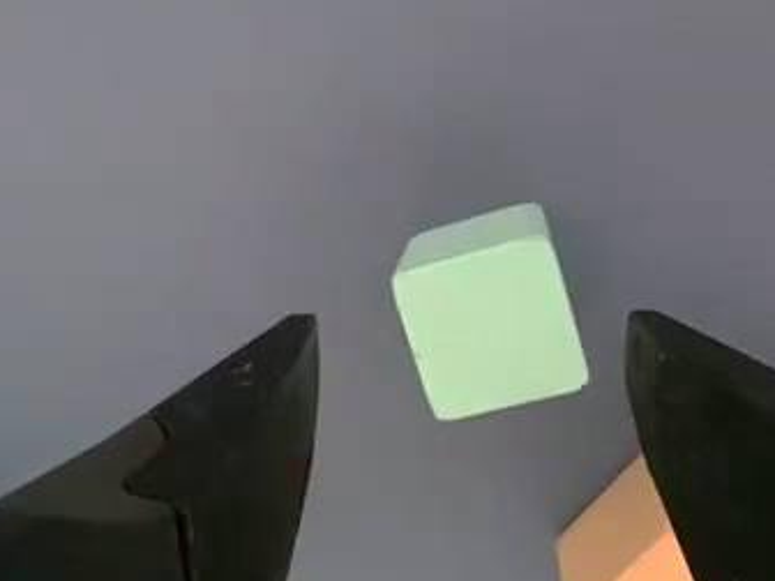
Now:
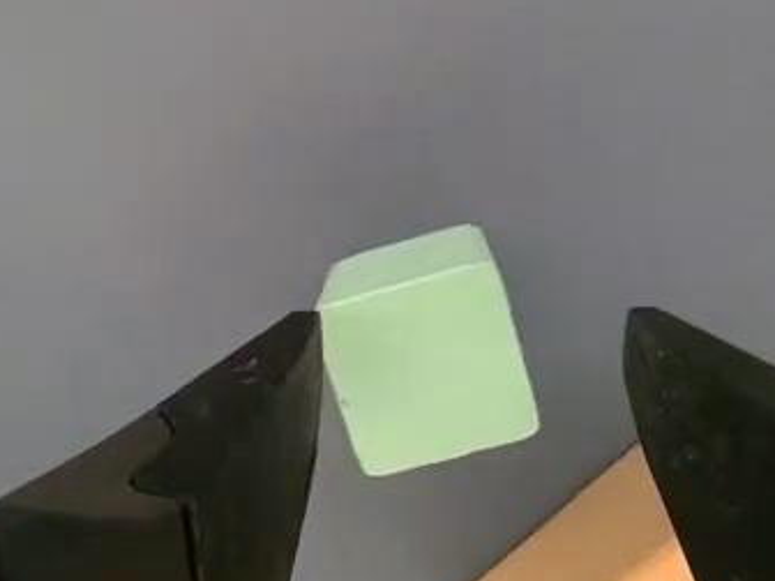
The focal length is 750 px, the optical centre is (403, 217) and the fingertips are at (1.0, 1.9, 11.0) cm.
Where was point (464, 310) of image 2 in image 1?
[521, 279]
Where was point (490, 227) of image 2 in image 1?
[548, 205]
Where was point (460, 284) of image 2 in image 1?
[518, 256]
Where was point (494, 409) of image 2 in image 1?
[546, 365]
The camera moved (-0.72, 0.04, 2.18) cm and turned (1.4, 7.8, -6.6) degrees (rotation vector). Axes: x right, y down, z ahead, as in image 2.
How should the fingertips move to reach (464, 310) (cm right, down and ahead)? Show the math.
Match in image 1: (521, 279)
Lens distortion: small
Corrected for the turn = (521, 279) rotated by (-1.4, -7.8, 6.6) degrees = (409, 304)
Parallax in x = 409 - 464 = -55 px
Pixels from centre = 409 - 403 = 6 px
Depth = (focal length × move right - pixels from centre × move ahead) / parallax = (750 × (-0.72) - 6 × 2.18) / (-55) = (-540 - 13.08) / (-55) = -553.08 / (-55) = 10.1 cm
Right of the camera = (x - centre x) × depth / focal length = (464 - 403) × 10.1 / 750 = 0.8 cm
Down from the camera = (y - centre y) × depth / focal length = (310 - 217) × 10.1 / 750 = 1.3 cm
Offset = (right, down, depth) - fingertips = (0.8, 1.3, 10.1) - (1.0, 1.9, 11.0) = (-0.2, -0.6, -0.9) cm
Between the fingers? yes
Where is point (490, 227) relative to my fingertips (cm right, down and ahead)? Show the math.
Match in image 1: (548, 205)
Lens distortion: small
Corrected for the turn = (548, 205) rotated by (-1.4, -7.8, 6.6) degrees = (444, 234)
Parallax in x = 444 - 490 = -46 px
Pixels from centre = 444 - 403 = 41 px
Depth = (focal length × move right - pixels from centre × move ahead) / parallax = (750 × (-0.72) - 41 × 2.18) / (-46) = (-540 - 89.38) / (-46) = -629.38 / (-46) = 13.7 cm
Right of the camera = (x - centre x) × depth / focal length = (490 - 403) × 13.7 / 750 = 1.6 cm
Down from the camera = (y - centre y) × depth / focal length = (227 - 217) × 13.7 / 750 = 0.2 cm
Offset = (right, down, depth) - fingertips = (1.6, 0.2, 13.7) - (1.0, 1.9, 11.0) = (0.6, -1.7, 2.7) cm
Between the fingers? no
